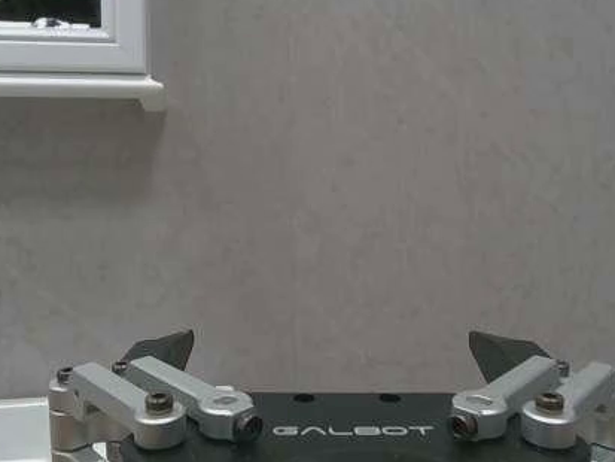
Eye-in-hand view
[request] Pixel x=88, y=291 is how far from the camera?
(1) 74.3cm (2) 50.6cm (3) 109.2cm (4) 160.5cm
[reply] 1
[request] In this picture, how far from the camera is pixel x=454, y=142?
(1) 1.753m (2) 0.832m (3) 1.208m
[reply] 2
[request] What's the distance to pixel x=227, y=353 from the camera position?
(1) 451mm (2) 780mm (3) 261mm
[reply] 2
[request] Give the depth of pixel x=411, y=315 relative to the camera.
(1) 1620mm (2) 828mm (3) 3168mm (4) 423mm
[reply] 2
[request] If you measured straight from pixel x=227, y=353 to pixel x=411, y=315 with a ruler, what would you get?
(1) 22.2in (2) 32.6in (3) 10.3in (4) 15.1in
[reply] 3
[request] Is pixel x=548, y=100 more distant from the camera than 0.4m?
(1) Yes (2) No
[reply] 1
